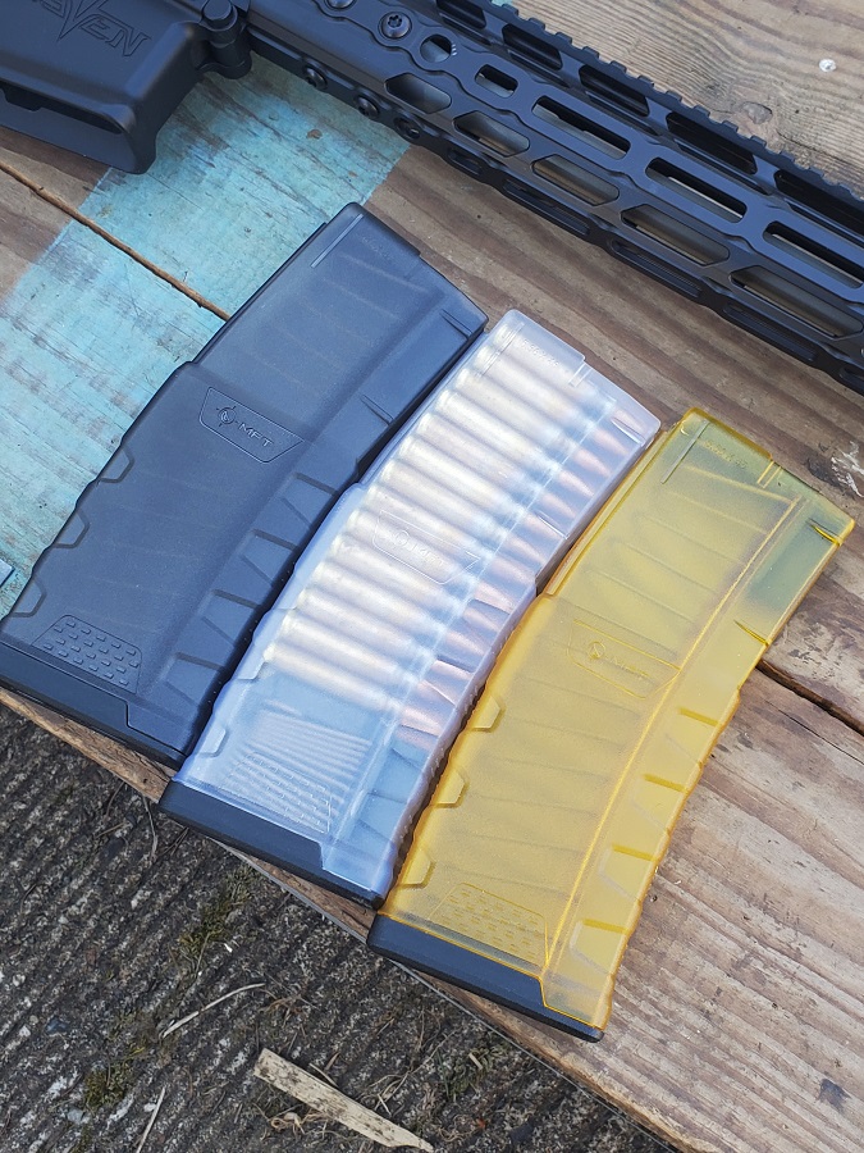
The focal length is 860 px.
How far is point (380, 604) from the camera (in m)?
0.259
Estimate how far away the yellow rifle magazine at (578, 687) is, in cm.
26.4
